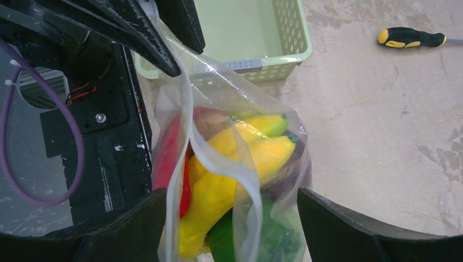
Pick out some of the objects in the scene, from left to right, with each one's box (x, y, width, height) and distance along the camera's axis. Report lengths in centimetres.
- light green plastic basket: [135, 0, 177, 82]; 37.6 cm
- yellow toy banana: [179, 136, 116, 123]; 16.2 cm
- yellow toy banana: [188, 115, 100, 70]; 18.0 cm
- yellow black screwdriver: [378, 27, 85, 21]; 35.7 cm

